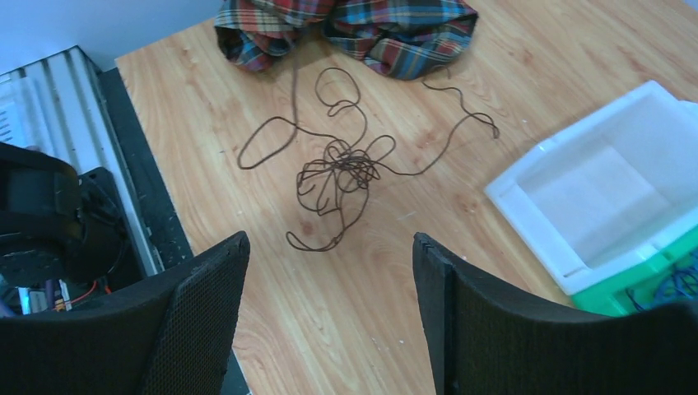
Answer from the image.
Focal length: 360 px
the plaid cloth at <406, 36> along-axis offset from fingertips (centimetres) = 35.4
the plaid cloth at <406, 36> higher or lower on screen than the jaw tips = higher
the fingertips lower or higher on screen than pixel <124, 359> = higher
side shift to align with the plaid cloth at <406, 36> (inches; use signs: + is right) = 3.2
